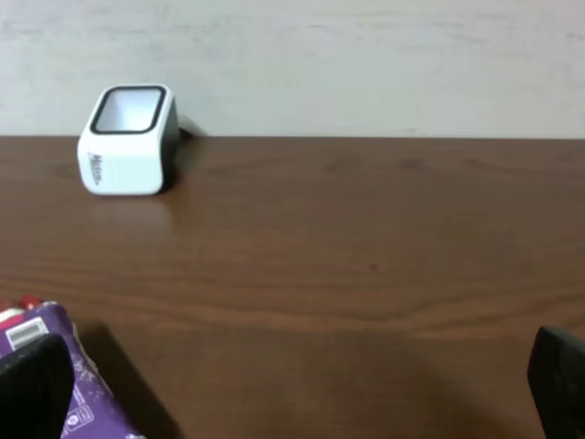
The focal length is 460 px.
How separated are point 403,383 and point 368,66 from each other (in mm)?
401

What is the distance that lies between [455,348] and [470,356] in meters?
0.010

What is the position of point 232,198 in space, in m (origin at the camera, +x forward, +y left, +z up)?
(0.473, 0.062, 0.022)

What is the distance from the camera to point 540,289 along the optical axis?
340 mm

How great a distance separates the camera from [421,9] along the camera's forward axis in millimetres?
517

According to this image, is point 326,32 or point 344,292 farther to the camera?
point 326,32

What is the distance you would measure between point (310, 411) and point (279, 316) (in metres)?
0.079

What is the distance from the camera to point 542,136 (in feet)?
1.927

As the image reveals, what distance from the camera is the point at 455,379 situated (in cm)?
27.8

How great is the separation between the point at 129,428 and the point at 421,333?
0.632 ft

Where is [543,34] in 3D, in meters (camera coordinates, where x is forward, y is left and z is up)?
(0.523, -0.294, 0.217)

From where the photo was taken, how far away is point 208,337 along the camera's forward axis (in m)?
0.315

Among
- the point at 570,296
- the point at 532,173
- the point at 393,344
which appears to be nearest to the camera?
the point at 393,344

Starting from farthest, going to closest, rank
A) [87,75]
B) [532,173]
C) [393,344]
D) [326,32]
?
[87,75]
[326,32]
[532,173]
[393,344]

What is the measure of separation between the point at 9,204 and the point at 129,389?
307mm

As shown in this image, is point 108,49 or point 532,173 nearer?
point 532,173

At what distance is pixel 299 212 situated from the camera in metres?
0.444

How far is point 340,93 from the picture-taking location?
22.71 inches

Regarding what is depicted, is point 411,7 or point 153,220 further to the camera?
point 411,7

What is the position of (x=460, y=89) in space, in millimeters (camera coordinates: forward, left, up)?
(563, -210, 163)

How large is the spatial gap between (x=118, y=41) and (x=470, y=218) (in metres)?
0.463

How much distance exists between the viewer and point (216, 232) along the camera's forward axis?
1.382 feet

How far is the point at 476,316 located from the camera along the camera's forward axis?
12.63 inches
